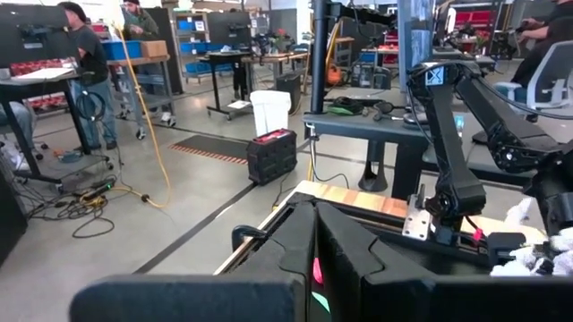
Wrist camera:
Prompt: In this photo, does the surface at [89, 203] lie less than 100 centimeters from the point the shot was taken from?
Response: no

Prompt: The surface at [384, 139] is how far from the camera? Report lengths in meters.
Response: 0.953 meters

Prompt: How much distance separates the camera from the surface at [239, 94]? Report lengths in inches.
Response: 201.4 inches

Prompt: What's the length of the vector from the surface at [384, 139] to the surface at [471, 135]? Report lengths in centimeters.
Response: 35.0 centimeters

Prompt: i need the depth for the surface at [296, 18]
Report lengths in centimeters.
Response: 545.4 centimeters

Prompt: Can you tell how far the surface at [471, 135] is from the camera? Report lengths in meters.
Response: 1.032 meters

